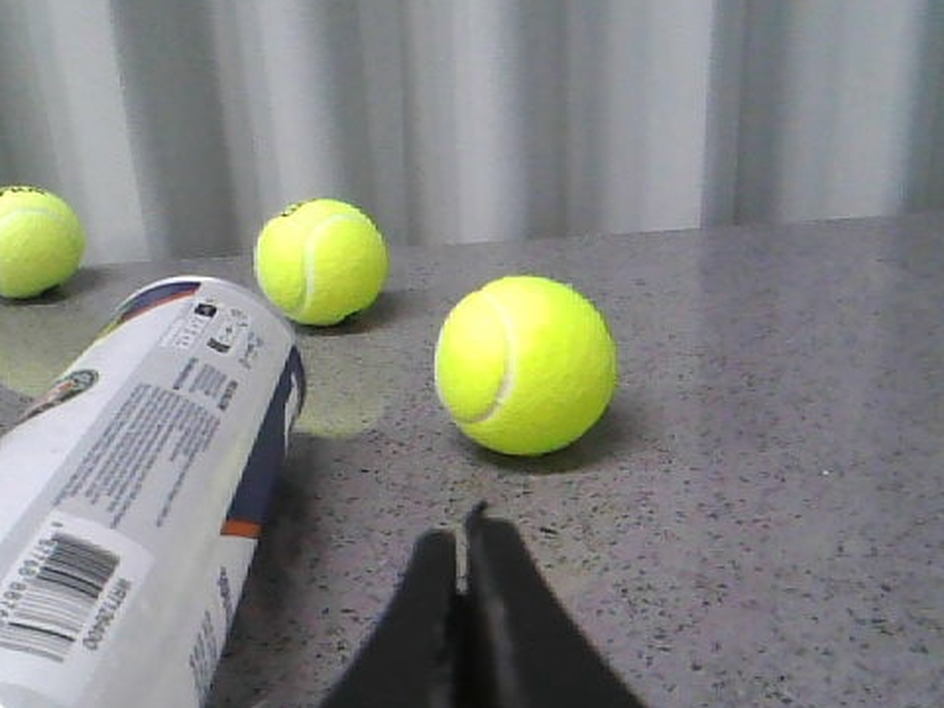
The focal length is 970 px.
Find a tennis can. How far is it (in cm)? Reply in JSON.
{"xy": [85, 535], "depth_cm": 19.9}
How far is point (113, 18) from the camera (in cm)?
60.6
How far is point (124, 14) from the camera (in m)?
0.612
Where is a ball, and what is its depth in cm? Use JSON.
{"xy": [526, 366], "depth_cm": 33.3}
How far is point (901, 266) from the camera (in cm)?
55.9
